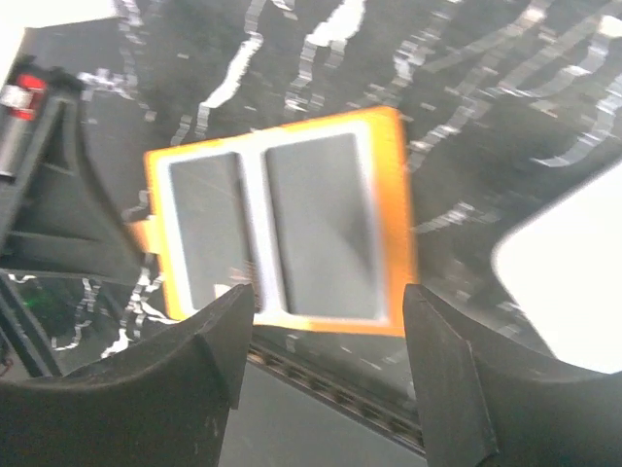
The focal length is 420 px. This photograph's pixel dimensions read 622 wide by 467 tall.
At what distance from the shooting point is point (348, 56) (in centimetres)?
19.1

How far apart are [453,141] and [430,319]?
0.317 ft

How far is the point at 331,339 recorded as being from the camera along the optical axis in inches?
8.65

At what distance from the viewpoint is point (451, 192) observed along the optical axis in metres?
0.177

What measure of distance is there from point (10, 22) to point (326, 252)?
16.8 centimetres

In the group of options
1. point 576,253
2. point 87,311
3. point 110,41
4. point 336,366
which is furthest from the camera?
point 87,311

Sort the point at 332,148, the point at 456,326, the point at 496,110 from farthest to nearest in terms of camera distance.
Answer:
the point at 332,148 → the point at 496,110 → the point at 456,326

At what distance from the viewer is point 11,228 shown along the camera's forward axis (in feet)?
0.707

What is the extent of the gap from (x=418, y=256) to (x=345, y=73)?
0.296 feet

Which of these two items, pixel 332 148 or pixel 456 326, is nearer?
pixel 456 326

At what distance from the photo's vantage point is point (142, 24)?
254mm

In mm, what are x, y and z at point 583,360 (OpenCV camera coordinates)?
(96, 44, 141)

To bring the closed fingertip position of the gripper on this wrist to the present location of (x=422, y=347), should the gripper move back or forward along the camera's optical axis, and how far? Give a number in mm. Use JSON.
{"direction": "back", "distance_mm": 33}

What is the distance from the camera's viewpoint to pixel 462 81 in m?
0.168

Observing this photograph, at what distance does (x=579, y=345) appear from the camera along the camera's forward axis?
0.141 metres

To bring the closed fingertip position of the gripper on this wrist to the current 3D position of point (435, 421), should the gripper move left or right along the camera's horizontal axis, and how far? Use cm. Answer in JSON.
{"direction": "right", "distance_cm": 2.5}

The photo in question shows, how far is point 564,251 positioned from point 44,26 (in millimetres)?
229

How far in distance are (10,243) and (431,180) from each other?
21.1cm

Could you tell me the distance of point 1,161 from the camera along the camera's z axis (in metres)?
0.199

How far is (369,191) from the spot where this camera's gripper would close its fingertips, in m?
0.058

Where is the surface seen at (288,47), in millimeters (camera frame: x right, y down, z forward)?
(-11, -91, 207)

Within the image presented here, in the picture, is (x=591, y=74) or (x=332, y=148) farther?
(x=332, y=148)

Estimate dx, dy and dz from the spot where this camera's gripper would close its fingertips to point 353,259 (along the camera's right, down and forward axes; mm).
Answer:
(14, -8, 50)

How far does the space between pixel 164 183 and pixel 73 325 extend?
0.589 ft

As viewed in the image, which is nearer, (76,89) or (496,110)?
(496,110)

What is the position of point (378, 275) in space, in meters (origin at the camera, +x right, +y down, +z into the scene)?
(0.031, 0.019, 0.192)

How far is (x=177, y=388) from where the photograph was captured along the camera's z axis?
0.252 ft
